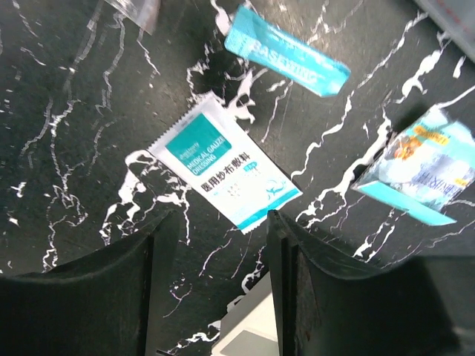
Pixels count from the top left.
how much to nudge the hand left or right for the teal-edged packet at column 424, row 168
A: 14 cm right
B: 14 cm left
A: 14 cm right
Estimate the distance between the camera and the teal-edged packet at column 424, row 168.
A: 20 cm
B: 4 cm
C: 9 cm
D: 42 cm
A: 20 cm
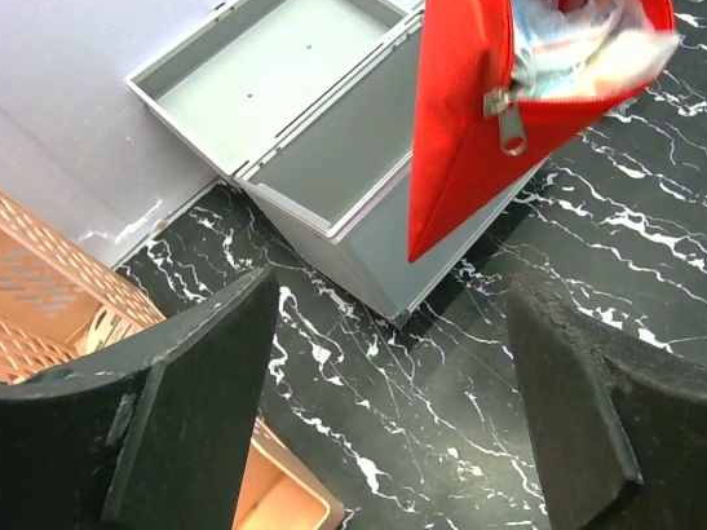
how much to nudge the hand left or right for the red pouch at column 463, row 167
A: 3 cm left
B: 3 cm right
B: 3 cm right
Estimate the distance between the camera and the red pouch at column 463, row 167.
A: 10 cm
B: 20 cm
C: 5 cm
B: 20 cm
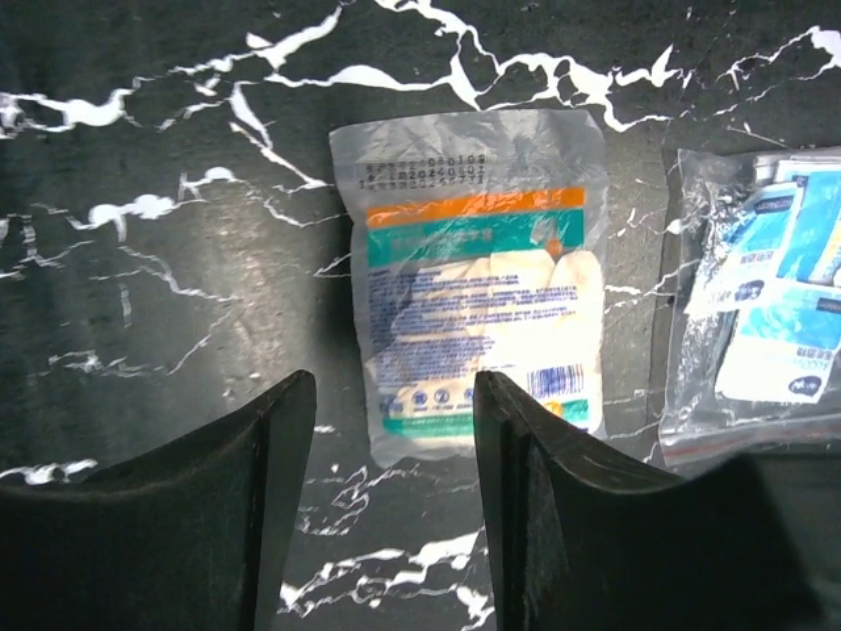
how much to nudge the hand left or right for the packet at column 477, row 207
A: 3 cm right
B: 3 cm left
A: 3 cm right
Estimate the distance between the camera and the packet at column 477, row 207.
A: 33 cm
B: 19 cm
B: 19 cm
